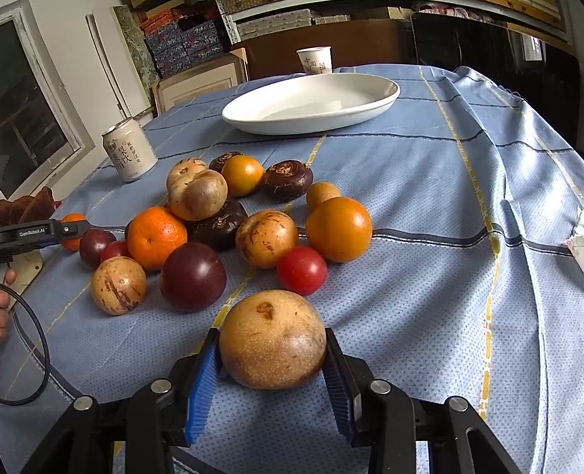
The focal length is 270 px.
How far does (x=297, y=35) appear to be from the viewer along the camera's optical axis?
1.100m

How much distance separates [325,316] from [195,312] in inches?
3.11

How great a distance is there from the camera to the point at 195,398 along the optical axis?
68 mm

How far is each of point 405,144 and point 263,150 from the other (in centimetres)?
16.0

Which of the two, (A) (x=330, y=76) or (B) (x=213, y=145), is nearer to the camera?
(B) (x=213, y=145)

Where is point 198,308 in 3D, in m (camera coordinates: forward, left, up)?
(0.146, 0.054, -0.041)

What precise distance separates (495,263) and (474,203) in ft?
0.220

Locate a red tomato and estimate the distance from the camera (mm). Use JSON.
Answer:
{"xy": [301, 270], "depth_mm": 141}

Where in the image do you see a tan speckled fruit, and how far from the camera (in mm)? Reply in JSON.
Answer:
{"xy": [272, 339], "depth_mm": 93}

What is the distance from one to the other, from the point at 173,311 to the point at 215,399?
2.84 inches

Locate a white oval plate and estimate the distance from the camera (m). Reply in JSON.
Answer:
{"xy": [309, 102], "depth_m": 0.408}

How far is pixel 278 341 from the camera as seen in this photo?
92 millimetres

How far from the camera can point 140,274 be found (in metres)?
0.166

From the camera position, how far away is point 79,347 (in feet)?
0.449

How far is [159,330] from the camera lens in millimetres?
144

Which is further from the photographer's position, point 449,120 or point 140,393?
point 449,120

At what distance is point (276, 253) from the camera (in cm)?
15.4

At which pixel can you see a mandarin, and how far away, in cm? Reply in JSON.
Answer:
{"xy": [155, 237], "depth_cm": 17.2}

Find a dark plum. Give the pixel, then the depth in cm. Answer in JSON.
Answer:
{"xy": [192, 277], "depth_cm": 14.0}

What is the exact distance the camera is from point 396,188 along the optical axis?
0.210 metres

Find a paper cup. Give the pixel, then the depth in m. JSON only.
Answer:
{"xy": [314, 61], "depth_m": 0.482}

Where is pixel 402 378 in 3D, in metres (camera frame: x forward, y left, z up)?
(0.099, -0.049, -0.059)

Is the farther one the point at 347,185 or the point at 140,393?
the point at 347,185
